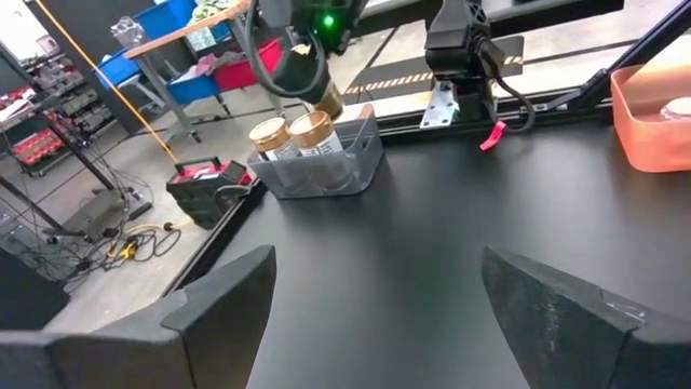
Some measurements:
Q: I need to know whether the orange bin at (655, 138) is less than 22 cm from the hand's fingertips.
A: No
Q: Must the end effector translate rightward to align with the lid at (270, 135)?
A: No
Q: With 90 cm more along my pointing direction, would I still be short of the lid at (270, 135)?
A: No
